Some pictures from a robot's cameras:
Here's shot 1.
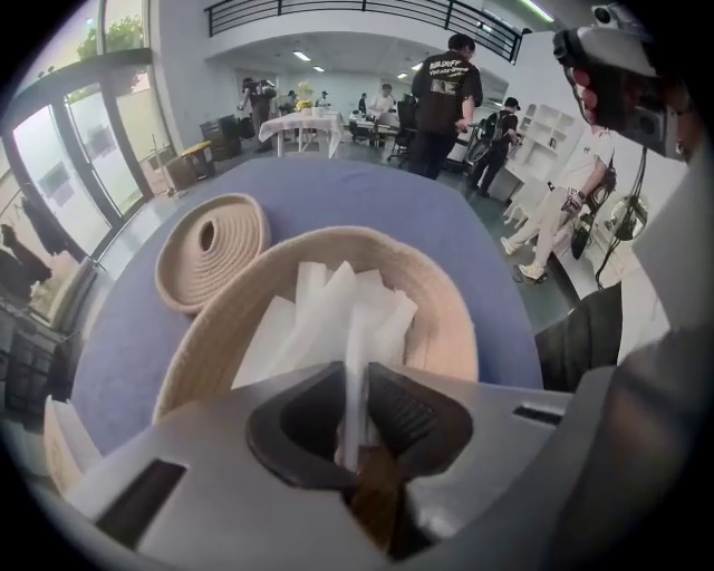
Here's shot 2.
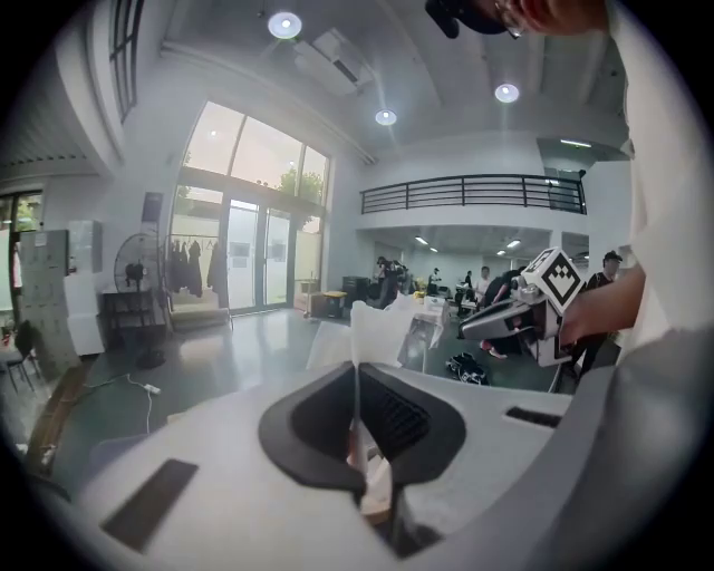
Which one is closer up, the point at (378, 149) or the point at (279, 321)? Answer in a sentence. The closer one is the point at (279, 321).
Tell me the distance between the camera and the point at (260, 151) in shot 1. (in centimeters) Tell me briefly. Depth: 267.4 cm.
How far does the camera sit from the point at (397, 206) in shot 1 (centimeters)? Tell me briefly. About 28.3 cm.
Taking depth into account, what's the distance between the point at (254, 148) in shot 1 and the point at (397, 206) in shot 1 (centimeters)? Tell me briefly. About 439.3 cm apart.
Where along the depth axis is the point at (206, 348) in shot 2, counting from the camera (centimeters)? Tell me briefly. Roughly 172.6 cm.
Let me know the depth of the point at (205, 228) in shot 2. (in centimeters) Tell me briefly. Looks like 232.7 cm.
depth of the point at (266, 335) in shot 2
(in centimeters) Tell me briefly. Looks like 247.2 cm.
